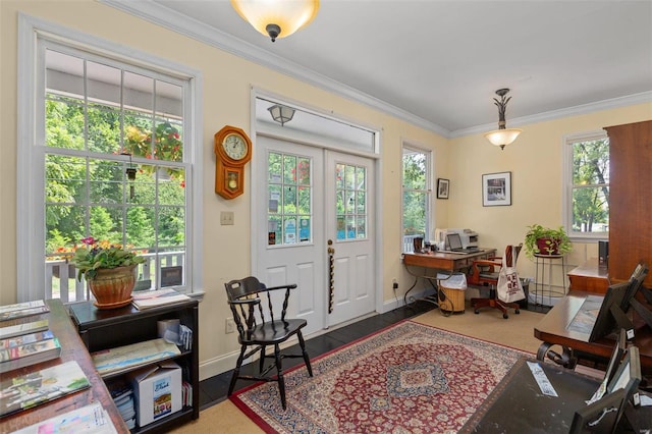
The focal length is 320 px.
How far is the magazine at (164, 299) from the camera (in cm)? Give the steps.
Edge pixels: (132, 305), (186, 294)
True size ≈ 33.0 cm
Apparent size = √((186 − 132)² + (305 − 294)²) = 55 px
Depth = focal length × true size ÷ apparent size = 320 × 33.0 ÷ 55 = 192.0 cm
